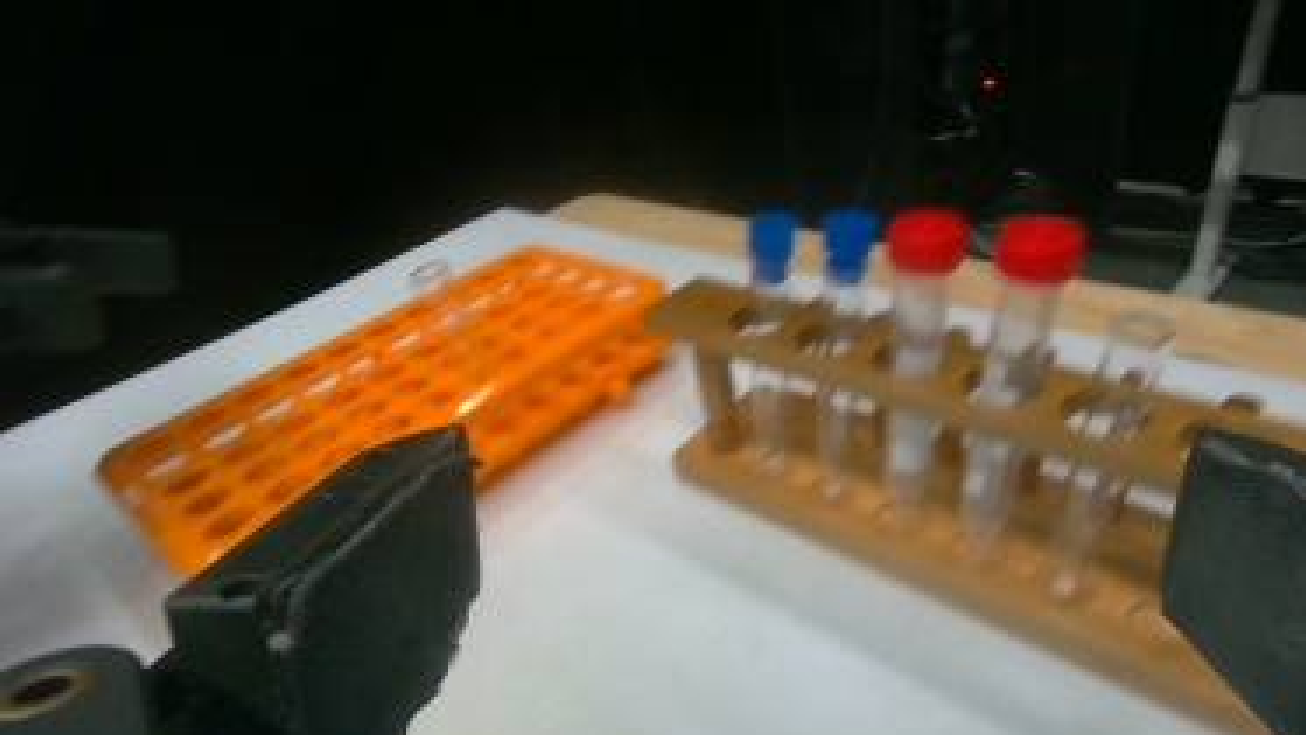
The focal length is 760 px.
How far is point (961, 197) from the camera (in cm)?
189.4
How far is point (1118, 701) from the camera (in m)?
0.228
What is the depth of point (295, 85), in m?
1.048
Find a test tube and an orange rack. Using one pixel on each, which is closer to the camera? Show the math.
Test tube: at (1038, 243), depth ~ 19.4 cm
Orange rack: at (502, 355), depth ~ 35.6 cm
Compare the depths: 19.4 < 35.6
Answer: test tube
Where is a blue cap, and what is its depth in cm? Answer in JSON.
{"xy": [772, 229], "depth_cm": 24.8}
